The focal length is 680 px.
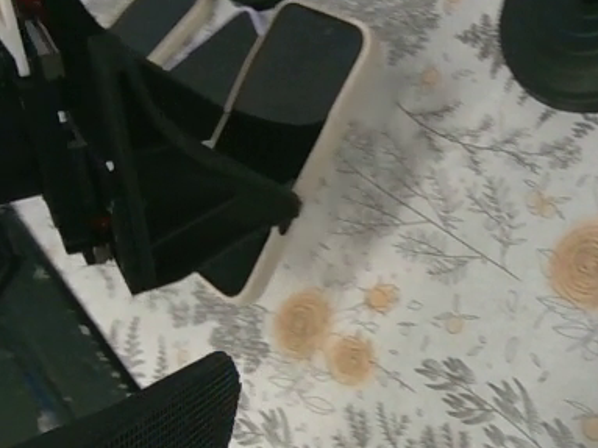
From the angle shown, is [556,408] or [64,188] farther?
[556,408]

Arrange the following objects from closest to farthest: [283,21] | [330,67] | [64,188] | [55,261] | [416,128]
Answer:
[64,188] → [330,67] → [283,21] → [416,128] → [55,261]

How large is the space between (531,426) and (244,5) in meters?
0.358

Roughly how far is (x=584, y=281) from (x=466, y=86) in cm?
13.6

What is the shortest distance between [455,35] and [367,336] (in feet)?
0.602

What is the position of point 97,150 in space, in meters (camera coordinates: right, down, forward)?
(-0.072, -0.026, 0.273)

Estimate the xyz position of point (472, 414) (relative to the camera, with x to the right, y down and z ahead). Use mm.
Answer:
(85, 94, 319)

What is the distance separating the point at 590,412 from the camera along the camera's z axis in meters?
0.285

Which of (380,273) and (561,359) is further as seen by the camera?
(380,273)

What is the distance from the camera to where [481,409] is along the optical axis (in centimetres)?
31.7

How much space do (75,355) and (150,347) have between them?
73 mm

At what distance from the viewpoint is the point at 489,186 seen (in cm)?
35.3

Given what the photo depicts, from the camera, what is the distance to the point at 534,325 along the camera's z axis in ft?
1.031

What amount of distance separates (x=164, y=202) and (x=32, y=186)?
0.155ft

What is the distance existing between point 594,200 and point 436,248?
0.087 metres

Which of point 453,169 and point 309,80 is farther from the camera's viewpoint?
point 453,169

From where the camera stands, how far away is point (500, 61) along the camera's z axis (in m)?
0.373

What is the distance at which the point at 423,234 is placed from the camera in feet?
1.210

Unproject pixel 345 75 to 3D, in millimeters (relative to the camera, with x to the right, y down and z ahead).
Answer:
(23, -69, 323)

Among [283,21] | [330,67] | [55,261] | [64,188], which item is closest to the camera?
[64,188]

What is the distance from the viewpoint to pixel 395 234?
379mm

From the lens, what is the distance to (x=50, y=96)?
25.2cm

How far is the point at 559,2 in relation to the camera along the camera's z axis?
0.341 metres
